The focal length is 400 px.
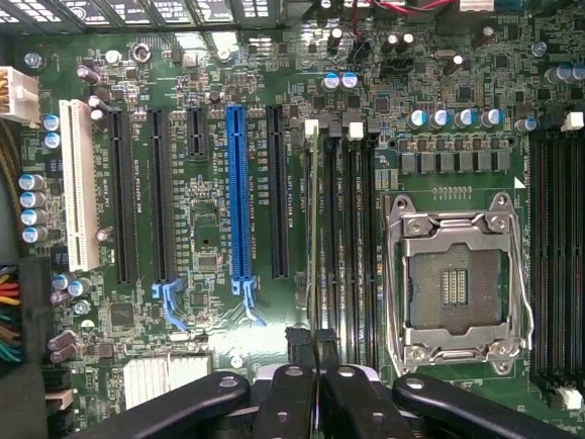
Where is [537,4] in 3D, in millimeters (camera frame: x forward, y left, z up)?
(212, -133, 117)

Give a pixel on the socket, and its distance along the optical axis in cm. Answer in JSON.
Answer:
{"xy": [456, 289], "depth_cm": 22.0}

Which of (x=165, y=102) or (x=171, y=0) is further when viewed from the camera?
(x=165, y=102)

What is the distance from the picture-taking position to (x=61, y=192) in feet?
0.70

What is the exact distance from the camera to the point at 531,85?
0.714 feet

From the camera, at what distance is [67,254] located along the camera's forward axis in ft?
0.69

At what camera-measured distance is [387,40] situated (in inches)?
8.01

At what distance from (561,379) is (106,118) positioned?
283 millimetres

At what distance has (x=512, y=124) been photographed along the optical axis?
218 millimetres

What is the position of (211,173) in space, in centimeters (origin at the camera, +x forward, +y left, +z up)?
(21.6, 4.4, 2.5)

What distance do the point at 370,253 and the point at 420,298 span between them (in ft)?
0.12

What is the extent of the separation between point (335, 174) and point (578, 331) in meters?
0.16

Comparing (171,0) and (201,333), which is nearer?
(171,0)

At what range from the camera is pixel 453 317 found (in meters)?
0.22

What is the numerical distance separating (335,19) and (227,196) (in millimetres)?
112

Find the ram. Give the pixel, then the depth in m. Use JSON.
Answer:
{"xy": [314, 308], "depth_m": 0.216}

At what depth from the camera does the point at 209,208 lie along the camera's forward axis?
21.7cm

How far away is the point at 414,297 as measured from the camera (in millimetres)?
219
